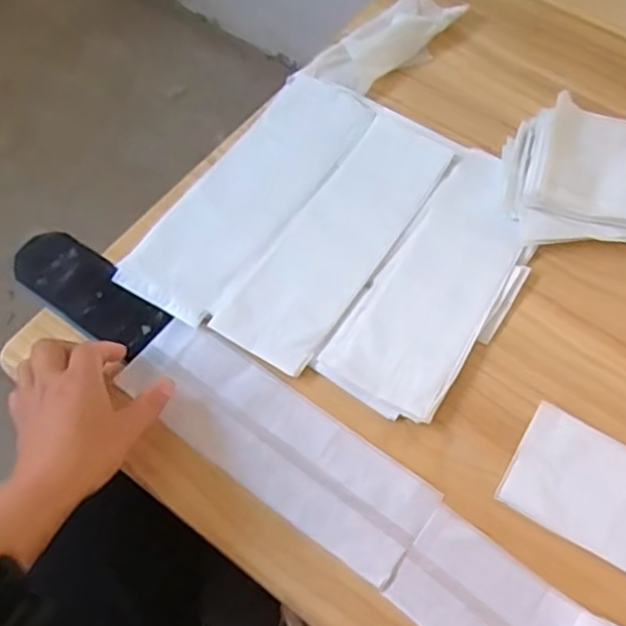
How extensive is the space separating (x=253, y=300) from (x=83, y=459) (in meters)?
0.179

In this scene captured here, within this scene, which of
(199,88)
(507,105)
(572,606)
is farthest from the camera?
(199,88)

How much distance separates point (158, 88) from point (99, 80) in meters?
0.139

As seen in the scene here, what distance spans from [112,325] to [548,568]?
37.5cm

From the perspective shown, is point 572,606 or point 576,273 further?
point 576,273

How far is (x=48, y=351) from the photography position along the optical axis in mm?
447

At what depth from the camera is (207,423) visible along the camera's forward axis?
464mm

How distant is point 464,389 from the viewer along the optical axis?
465 millimetres

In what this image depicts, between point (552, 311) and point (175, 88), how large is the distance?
1.217 m

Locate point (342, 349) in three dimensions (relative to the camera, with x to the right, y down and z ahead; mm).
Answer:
(23, 28, 477)

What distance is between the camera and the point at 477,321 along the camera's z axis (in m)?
0.481

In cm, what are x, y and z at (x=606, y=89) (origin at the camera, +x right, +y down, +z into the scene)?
(28.4, -21.5, 60.2)

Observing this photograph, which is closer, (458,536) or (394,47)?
(458,536)

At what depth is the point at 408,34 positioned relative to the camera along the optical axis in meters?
0.635

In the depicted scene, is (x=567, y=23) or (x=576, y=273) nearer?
(x=576, y=273)

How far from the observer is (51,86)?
1374mm

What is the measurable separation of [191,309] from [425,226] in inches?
8.11

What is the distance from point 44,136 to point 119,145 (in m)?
0.142

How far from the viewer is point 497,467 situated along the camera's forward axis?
43.5cm

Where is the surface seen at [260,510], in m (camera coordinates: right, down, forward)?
(-0.036, 0.137, 0.429)

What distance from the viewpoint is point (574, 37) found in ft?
2.079

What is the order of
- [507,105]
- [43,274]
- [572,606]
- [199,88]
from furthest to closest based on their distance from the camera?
[199,88] > [507,105] > [43,274] > [572,606]

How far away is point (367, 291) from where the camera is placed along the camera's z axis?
505 millimetres
